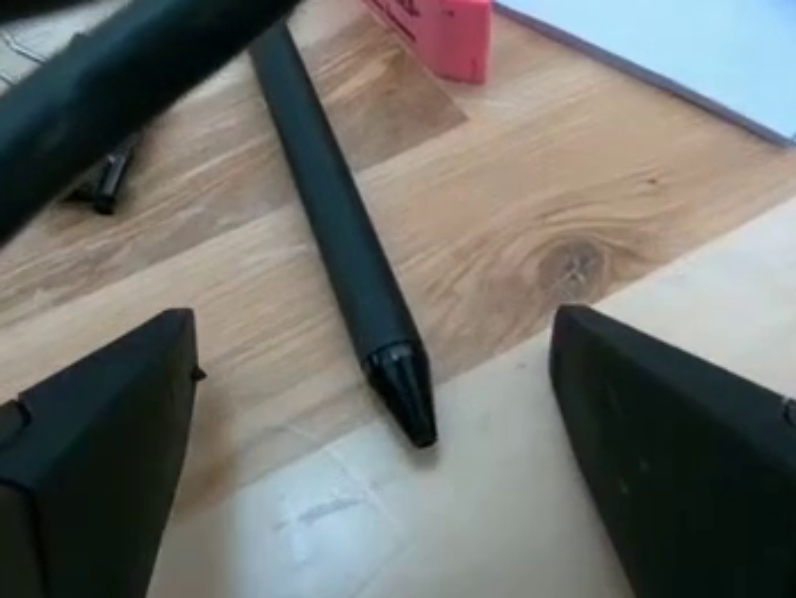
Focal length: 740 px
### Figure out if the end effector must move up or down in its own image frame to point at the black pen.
up

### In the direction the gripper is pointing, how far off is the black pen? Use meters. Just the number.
0.013

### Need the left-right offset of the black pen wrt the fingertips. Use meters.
left 0.007

